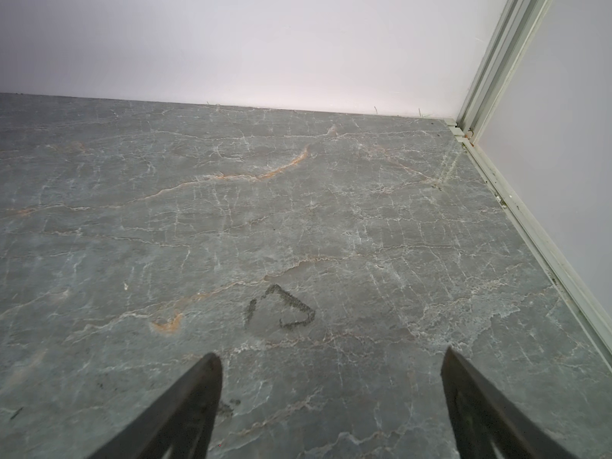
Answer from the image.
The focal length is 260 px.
camera to the spot at pixel x=437, y=181 distance pls
(Unit: cm) Digits only. Answer: 29
camera to the spot at pixel x=210, y=246 distance pls
(Unit: cm) Digits only. Answer: 23
camera to the spot at pixel x=465, y=438 distance pls
(Unit: cm) Digits only. Answer: 8
camera to the spot at pixel x=402, y=292 distance pls
(Unit: cm) Digits only. Answer: 20
camera to the spot at pixel x=415, y=233 distance pls
(Unit: cm) Digits only. Answer: 24
camera to the spot at pixel x=103, y=355 distance pls
(Unit: cm) Digits only. Answer: 18
More than 60 cm between the camera and the spot at pixel x=293, y=247? Answer yes or no. Answer: No.
